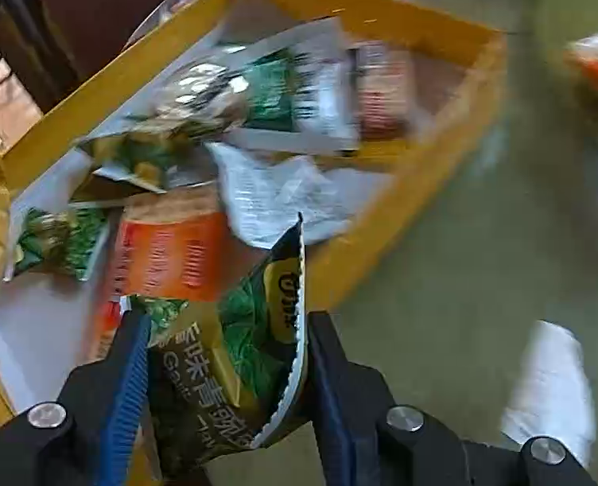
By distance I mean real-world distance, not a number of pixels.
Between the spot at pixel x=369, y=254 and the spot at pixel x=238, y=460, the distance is 0.114 metres.
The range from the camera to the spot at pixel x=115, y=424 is 0.077 metres.
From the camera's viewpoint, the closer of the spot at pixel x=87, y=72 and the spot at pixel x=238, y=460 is the spot at pixel x=238, y=460.
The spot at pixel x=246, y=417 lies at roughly 0.099 metres from the camera.
